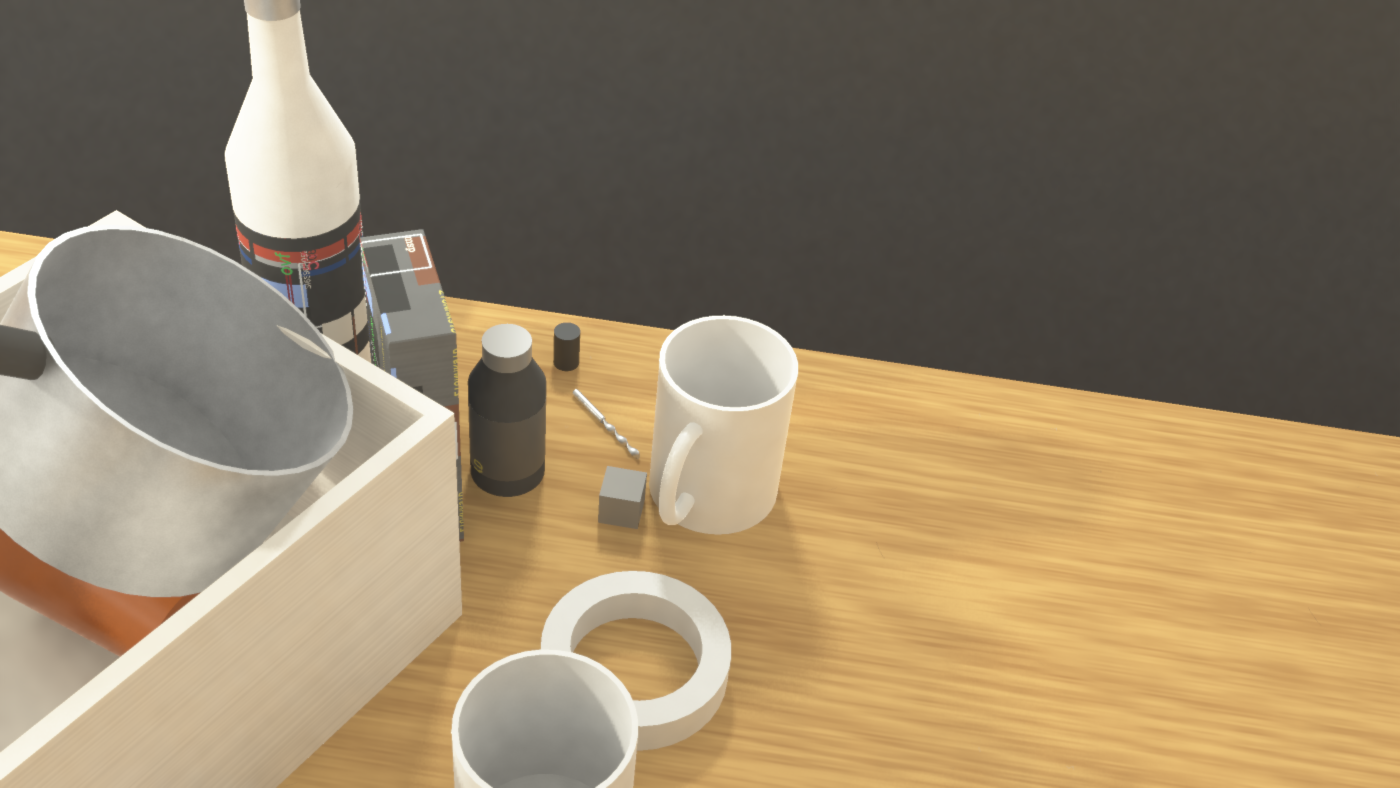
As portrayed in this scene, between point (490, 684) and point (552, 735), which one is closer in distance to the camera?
point (490, 684)

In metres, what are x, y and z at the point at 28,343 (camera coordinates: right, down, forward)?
(-0.298, -0.022, 0.697)

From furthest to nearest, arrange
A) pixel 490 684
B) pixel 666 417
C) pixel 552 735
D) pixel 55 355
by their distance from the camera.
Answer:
pixel 666 417, pixel 552 735, pixel 490 684, pixel 55 355

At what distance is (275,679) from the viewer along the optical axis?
791 mm

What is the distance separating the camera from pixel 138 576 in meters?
0.754

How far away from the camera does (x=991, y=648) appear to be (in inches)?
37.38

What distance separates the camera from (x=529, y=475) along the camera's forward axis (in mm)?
999

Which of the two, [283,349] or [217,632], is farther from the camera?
[283,349]

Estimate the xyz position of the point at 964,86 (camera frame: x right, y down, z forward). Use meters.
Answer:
(0.210, -0.244, 1.247)

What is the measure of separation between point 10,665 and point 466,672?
0.833ft

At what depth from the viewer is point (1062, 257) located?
1.349 m

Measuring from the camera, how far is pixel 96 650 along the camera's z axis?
35.16 inches

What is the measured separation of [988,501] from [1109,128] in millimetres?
384

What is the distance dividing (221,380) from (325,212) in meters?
0.126

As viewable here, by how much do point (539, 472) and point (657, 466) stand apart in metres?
0.079

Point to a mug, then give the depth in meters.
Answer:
[718, 438], 0.936 meters

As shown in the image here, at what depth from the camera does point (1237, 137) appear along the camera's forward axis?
1246mm

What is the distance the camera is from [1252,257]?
1.324 m
